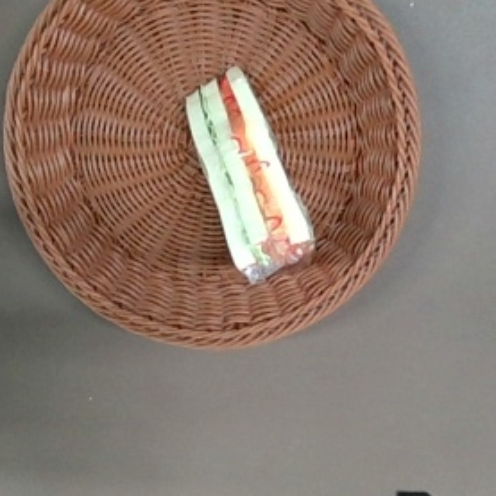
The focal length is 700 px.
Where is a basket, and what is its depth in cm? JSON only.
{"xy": [99, 145], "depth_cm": 53.3}
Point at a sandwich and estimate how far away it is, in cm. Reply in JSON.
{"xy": [246, 178], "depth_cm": 45.3}
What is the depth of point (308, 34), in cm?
50.3
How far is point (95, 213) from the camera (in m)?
0.547
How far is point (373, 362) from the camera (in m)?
0.582
